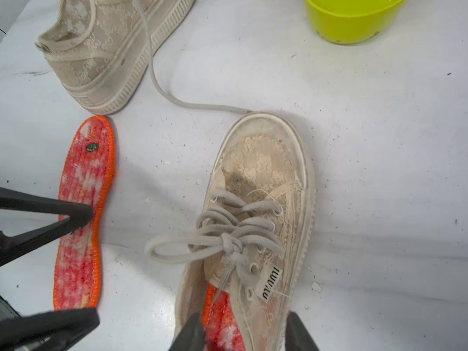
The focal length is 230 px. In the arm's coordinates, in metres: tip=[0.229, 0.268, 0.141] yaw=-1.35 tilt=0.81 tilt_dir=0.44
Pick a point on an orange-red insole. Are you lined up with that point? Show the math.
Orange-red insole: pixel (227, 345)
Spot straight below the gripper: (266, 306)
Offset right in the image ≈ -0.031 m
Offset up in the image ≈ -0.027 m
Image right, in the arm's axes = (cos(yaw), sin(yaw)) = (cos(-1.35), sin(-1.35)) = (0.219, -0.976)
Image up, in the arm's axes = (-sin(yaw), cos(yaw)) = (0.976, 0.219)
Move = offset right × image right + offset up × image up = -0.031 × (0.219, -0.976) + (-0.027) × (0.976, 0.219) = (-0.033, 0.024) m
Goal = tip + move = (0.229, 0.268) + (-0.033, 0.024) = (0.196, 0.292) m
Distance to move = √((-0.033)² + 0.024²) = 0.041 m
Lined up (within 0.02 m)? 0.041 ≥ 0.02, so no
